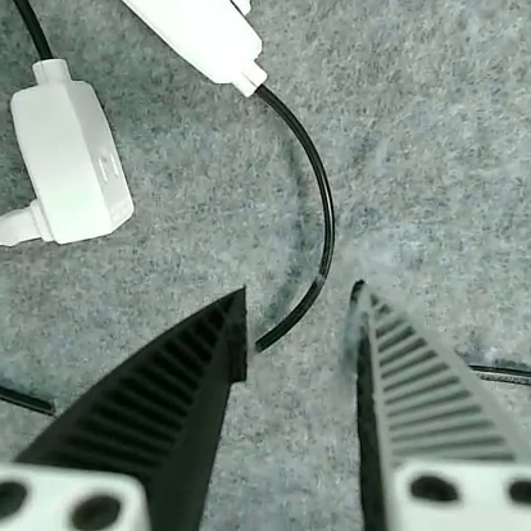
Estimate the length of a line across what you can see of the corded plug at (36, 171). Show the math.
True size ≈ 4.6 cm
Endpoints: (26, 88), (45, 239)
Size in the image = √((45 - 26)² + (239 - 88)²) = 152 px
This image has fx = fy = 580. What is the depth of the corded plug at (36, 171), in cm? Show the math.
Depth = focal length × true size / size in the image = 580 × 4.6 / 152 = 17.6 cm
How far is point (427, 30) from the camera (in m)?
0.18
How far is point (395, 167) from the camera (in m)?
0.19
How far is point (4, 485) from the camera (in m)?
0.07
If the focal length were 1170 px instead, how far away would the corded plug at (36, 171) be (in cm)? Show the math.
Depth = focal length × true size / size in the image = 1170 × 4.6 / 152 = 35.4 cm
